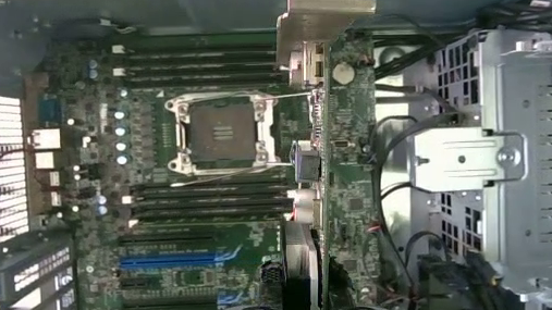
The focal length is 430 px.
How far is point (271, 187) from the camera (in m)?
0.397
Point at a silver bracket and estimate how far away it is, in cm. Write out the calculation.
Pixel: (452, 158)
Opposite edges: (408, 159), (524, 159)
Size in pixels = 524 - 408 = 116 px
Actual size ~ 8.9 cm
Distance = focal length * actual size / size in pixels = 430 * 8.9 / 116 = 33.0 cm
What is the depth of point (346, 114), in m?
0.401
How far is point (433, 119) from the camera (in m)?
0.334
